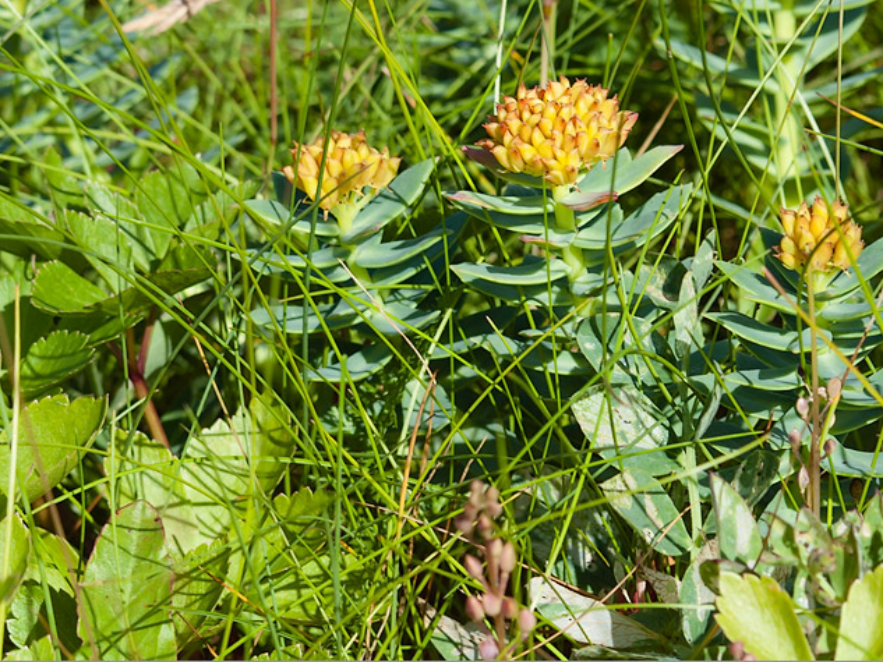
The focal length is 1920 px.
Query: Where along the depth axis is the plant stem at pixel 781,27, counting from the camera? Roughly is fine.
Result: Approx. 51 cm.
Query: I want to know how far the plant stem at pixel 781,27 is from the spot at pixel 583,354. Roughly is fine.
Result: Approx. 12 cm.
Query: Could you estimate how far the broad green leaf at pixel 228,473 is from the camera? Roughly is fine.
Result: Approx. 44 cm.
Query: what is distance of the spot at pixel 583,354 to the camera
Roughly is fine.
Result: Approx. 43 cm.
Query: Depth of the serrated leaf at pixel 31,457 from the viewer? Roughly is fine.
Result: Approx. 43 cm.
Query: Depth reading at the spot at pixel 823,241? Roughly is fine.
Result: Approx. 40 cm.
